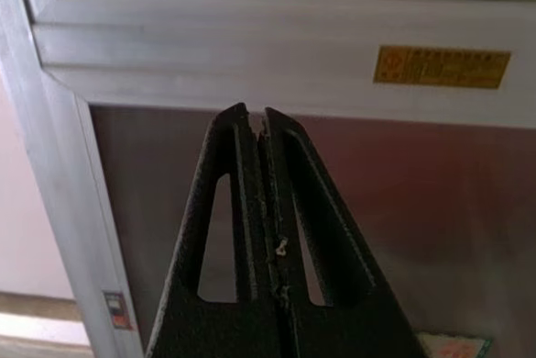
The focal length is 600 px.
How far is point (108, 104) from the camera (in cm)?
50.7
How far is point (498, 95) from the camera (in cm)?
43.1
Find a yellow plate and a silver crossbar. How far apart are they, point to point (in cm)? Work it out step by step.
Yellow plate: pixel (441, 67), depth ≈ 42.4 cm
Silver crossbar: pixel (349, 49), depth ≈ 42.8 cm
Difference across the image ≈ 6.5 cm
Depth difference = 42.8 - 42.4 = 0.4 cm
Total distance = sqrt(difference across the image^2 + depth difference^2) = sqrt(6.5^2 + 0.4^2) = 6.5 cm
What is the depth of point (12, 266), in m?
1.118
